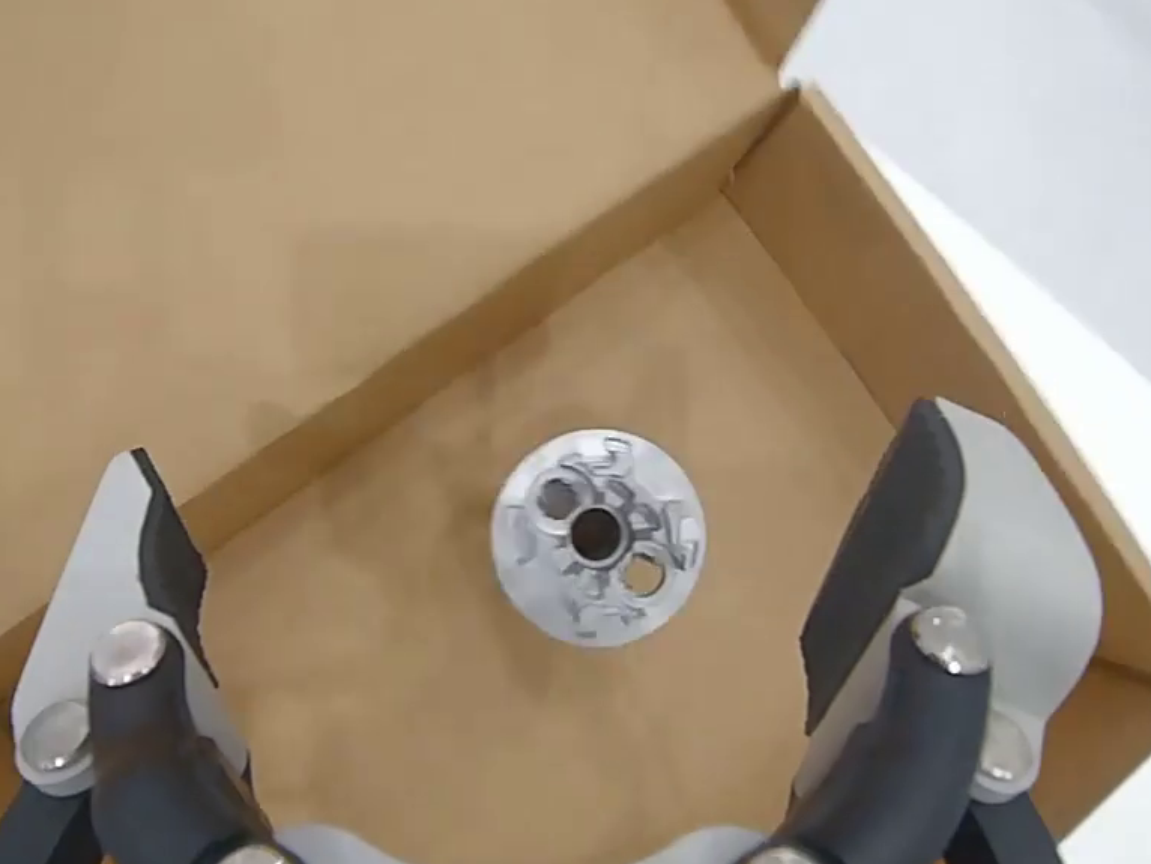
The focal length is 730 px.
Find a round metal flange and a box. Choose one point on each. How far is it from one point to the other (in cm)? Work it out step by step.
Round metal flange: at (595, 522), depth ≈ 20.5 cm
Box: at (235, 30), depth ≈ 17.5 cm
Offset in the image plane ≈ 15.6 cm
Depth offset = 20.5 - 17.5 = 3.0 cm
Straight-line distance = √(offset in the image plane² + depth offset²) = √(15.6² + 3.0²) = 15.9 cm
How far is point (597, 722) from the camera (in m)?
0.24
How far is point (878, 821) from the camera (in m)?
0.06
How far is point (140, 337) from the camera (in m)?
0.17
